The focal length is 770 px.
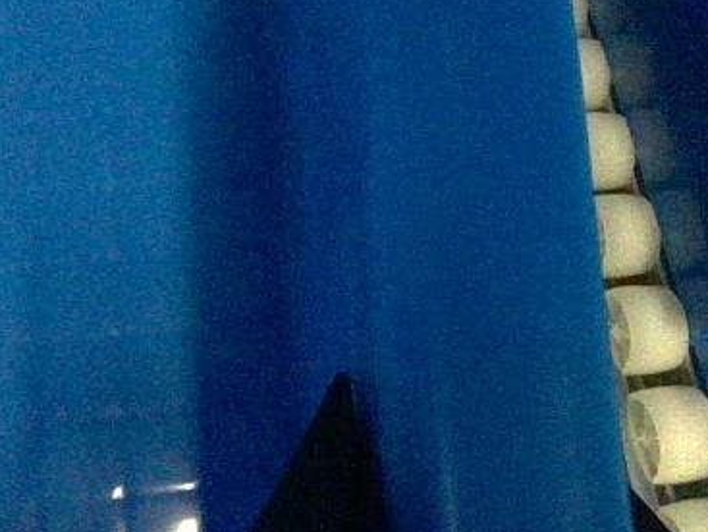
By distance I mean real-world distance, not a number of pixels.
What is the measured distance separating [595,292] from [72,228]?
17.4cm

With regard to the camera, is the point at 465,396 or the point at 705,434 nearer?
the point at 465,396

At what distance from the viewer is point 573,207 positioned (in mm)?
65

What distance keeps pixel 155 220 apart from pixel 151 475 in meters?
0.07

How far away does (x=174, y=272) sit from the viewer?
0.686 feet

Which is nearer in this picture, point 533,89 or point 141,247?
point 533,89

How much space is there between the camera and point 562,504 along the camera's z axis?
6.3cm

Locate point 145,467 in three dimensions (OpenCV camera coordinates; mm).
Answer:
(-52, 51, 200)

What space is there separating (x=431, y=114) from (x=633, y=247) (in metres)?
0.22

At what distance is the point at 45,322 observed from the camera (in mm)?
205

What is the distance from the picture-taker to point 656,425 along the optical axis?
0.785ft

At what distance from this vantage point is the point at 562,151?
0.213ft

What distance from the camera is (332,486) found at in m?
0.07

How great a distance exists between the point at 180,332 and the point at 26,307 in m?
0.04

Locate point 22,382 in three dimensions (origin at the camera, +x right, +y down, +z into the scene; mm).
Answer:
(-85, 30, 203)

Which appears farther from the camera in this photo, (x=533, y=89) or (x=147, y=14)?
(x=147, y=14)

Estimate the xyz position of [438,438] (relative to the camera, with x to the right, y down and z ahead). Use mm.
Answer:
(7, 15, 67)

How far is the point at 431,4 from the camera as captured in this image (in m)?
0.07

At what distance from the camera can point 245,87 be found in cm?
21.5

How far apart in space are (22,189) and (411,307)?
173mm

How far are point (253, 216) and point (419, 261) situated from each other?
14.8 cm
